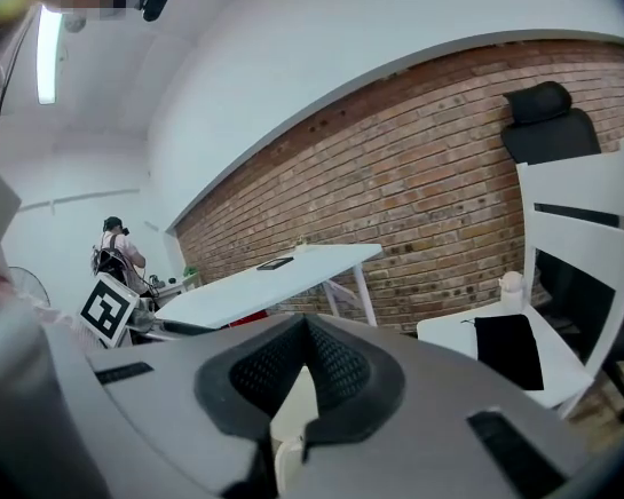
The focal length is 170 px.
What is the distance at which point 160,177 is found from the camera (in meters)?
1.636

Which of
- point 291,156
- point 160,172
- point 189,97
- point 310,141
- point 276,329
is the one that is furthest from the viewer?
point 160,172

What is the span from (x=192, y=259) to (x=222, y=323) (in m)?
2.042

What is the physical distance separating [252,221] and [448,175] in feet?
3.924

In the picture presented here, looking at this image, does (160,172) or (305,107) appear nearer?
(305,107)

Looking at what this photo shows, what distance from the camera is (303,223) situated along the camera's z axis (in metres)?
1.002

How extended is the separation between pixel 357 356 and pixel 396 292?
2.991ft

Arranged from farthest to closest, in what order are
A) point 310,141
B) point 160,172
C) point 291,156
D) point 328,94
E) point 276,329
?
point 160,172
point 291,156
point 310,141
point 328,94
point 276,329

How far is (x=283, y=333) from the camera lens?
0.088 meters

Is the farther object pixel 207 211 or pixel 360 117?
pixel 207 211

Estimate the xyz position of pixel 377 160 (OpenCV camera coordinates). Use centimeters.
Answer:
(30.7, -40.9, 71.4)

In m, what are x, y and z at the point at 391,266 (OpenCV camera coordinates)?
(0.397, 0.088, 0.831)

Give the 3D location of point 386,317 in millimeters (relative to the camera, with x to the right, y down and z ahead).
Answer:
(420, 393, 921)

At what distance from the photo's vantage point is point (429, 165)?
0.613 metres

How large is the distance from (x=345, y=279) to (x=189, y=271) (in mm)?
1736

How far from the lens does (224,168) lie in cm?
101.8

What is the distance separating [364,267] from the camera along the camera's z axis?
0.901 metres

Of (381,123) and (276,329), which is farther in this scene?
(381,123)

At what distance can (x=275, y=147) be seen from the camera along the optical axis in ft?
3.084

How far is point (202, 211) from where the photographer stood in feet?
4.981

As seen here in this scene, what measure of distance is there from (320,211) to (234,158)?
0.655m

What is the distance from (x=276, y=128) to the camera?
77.5 centimetres

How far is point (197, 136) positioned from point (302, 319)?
5.403ft
